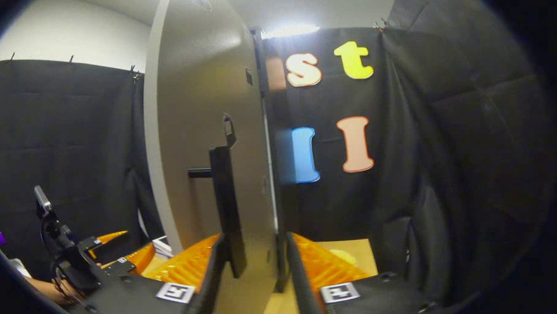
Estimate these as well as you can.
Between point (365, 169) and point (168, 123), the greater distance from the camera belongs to point (365, 169).
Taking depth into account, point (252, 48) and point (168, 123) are 16 in apart.
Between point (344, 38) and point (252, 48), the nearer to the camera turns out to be point (252, 48).
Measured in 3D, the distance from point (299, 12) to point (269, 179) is 52 in.
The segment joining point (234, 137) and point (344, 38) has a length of 45 in.
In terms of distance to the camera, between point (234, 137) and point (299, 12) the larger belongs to point (299, 12).
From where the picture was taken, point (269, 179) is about 18 in away.
